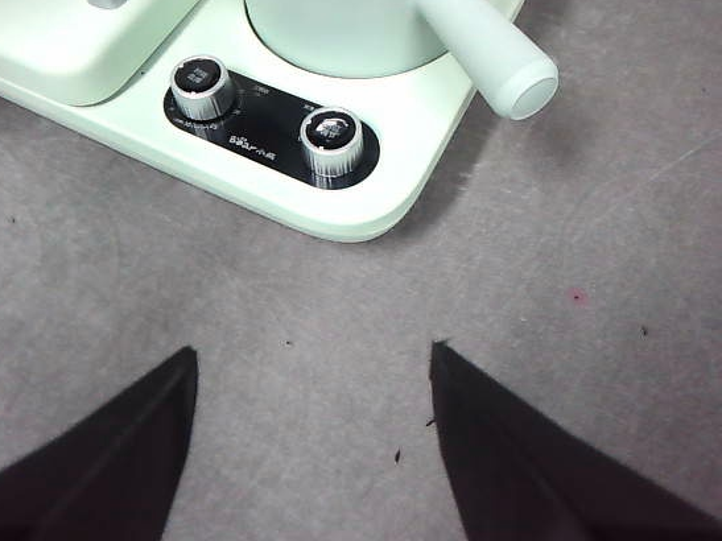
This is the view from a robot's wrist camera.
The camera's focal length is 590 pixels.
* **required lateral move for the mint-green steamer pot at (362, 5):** right
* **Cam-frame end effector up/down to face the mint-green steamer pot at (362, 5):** up
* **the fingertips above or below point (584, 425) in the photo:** above
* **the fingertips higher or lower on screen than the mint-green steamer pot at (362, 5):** lower
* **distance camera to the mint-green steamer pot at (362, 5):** 12.0 inches
